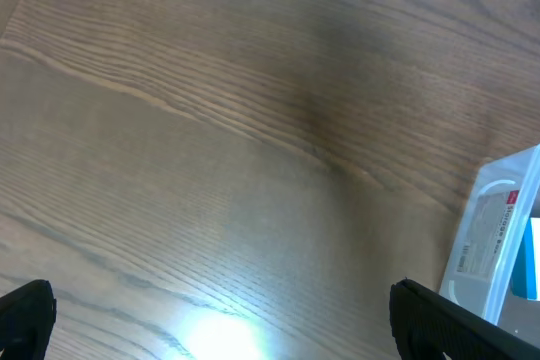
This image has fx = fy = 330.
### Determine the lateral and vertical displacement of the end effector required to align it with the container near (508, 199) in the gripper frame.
24.9 centimetres right / 7.0 centimetres down

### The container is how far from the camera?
28.9 centimetres

